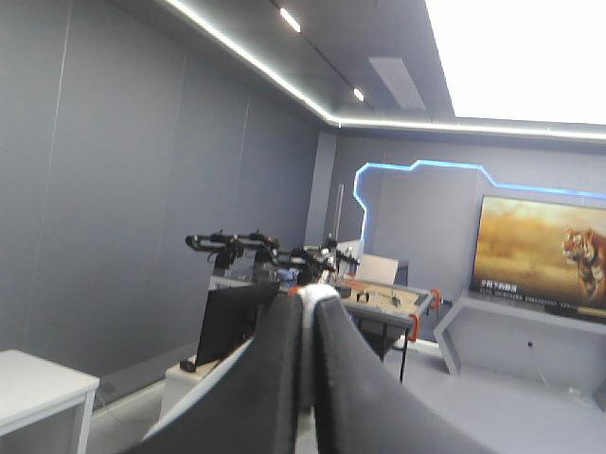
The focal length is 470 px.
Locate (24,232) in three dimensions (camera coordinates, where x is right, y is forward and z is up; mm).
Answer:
(-1412, 2401, -138)

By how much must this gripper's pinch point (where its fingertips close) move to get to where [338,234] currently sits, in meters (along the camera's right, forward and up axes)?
(0.430, 5.396, -0.312)

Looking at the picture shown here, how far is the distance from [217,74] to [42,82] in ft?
4.891

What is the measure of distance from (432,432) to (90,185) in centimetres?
293.6

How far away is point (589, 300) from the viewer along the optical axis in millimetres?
4431

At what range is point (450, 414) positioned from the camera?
3359 millimetres

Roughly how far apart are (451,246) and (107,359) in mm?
3528

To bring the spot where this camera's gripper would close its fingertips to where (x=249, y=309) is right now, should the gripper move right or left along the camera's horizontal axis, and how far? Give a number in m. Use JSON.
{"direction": "left", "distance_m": 0.259}

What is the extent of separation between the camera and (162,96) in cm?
314.3

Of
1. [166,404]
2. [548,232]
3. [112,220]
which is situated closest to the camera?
[166,404]

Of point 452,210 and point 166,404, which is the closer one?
point 166,404

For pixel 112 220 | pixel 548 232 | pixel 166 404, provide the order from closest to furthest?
pixel 166 404
pixel 112 220
pixel 548 232

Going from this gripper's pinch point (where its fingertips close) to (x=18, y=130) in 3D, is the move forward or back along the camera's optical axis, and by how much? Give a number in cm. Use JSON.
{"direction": "forward", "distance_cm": 218.1}

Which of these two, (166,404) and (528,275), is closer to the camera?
(166,404)

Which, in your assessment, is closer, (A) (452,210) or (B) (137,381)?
(B) (137,381)

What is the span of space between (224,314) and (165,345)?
1585mm

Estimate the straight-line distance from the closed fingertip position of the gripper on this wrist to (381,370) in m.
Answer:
0.041

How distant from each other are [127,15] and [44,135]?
903mm

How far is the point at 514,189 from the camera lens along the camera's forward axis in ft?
15.846

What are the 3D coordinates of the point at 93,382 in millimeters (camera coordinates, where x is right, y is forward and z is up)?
(-1025, 2320, -874)

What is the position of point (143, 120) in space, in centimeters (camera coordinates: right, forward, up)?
(-101.7, 301.4, 54.3)

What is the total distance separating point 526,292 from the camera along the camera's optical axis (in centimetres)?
464.9

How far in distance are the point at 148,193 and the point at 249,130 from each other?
132.1cm

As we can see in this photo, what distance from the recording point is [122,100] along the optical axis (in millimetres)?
2845

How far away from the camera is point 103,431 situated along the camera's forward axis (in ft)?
9.290

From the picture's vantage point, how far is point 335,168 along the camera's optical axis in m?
5.642

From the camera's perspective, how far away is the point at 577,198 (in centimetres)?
459.3
